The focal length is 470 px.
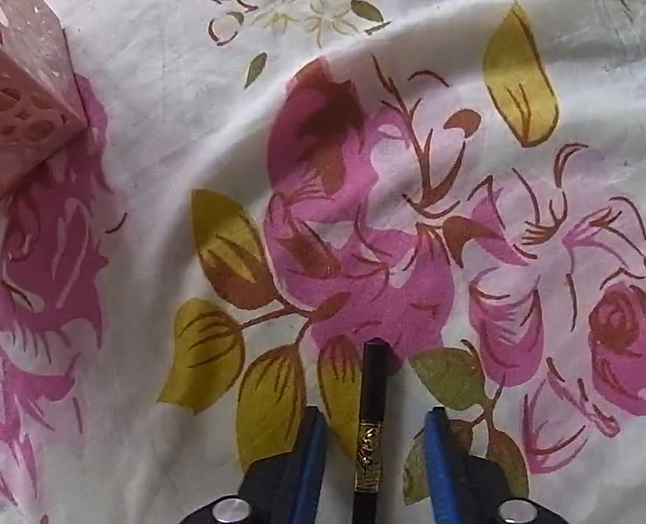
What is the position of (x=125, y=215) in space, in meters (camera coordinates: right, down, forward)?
(-0.063, -0.016, 0.141)

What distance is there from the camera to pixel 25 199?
0.480 ft

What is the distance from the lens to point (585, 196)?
12.8cm

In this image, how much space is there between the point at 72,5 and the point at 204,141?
10.7 centimetres

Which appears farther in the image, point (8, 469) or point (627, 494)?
point (8, 469)

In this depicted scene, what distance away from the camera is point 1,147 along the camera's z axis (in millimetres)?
128

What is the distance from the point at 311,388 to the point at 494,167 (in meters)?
0.083

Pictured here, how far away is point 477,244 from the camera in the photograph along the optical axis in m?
0.129

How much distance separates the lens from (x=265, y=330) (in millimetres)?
131

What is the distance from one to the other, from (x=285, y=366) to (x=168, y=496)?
0.055 meters

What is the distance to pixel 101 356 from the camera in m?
0.134

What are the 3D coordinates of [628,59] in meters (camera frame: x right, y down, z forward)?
(0.107, -0.077, 0.133)

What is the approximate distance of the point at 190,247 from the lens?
0.446ft

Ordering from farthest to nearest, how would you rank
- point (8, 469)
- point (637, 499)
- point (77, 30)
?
point (77, 30)
point (8, 469)
point (637, 499)

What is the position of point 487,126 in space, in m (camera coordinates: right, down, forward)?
(0.049, -0.042, 0.133)

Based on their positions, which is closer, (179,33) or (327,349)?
(327,349)

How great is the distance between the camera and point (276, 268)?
0.133 metres

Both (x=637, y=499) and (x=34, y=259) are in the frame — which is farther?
(x=34, y=259)

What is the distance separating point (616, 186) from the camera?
5.01 inches

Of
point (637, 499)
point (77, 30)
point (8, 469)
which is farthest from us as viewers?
point (77, 30)

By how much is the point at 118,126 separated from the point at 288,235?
0.244 feet

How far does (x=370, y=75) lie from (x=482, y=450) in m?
0.114

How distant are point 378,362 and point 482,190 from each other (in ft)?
0.192
